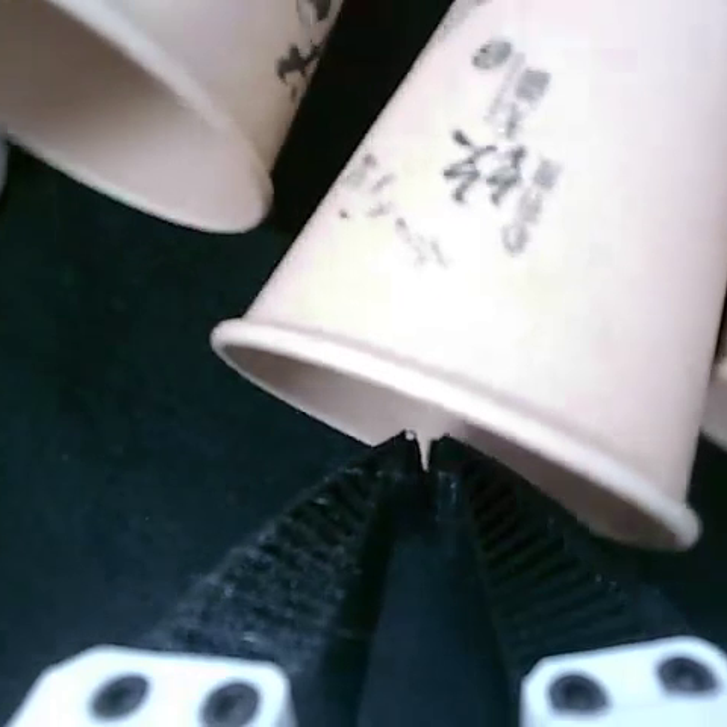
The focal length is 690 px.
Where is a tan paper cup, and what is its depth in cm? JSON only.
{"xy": [503, 280], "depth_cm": 8.4}
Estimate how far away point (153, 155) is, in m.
0.141
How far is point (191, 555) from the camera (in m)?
0.141
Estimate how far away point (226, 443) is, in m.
0.143
